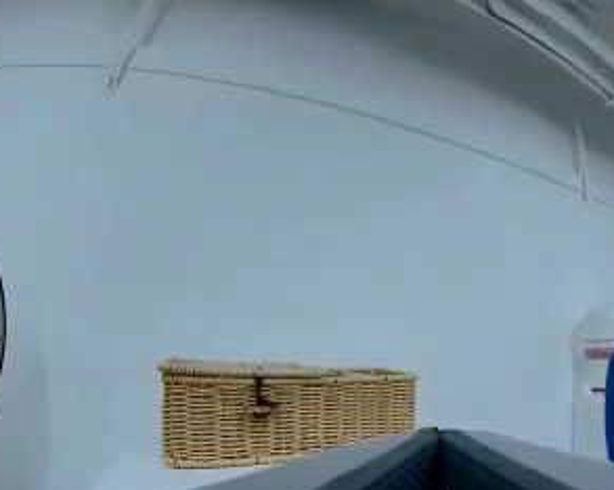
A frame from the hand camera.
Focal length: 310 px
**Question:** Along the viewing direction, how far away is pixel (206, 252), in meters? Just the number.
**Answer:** 1.208

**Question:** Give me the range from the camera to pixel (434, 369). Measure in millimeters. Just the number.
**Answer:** 1153

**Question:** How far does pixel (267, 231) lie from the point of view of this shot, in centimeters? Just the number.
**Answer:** 125.7

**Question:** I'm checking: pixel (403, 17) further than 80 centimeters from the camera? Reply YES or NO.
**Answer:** YES.

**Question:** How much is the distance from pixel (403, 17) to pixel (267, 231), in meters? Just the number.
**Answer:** 1.669

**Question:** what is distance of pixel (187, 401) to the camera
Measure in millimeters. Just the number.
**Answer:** 311

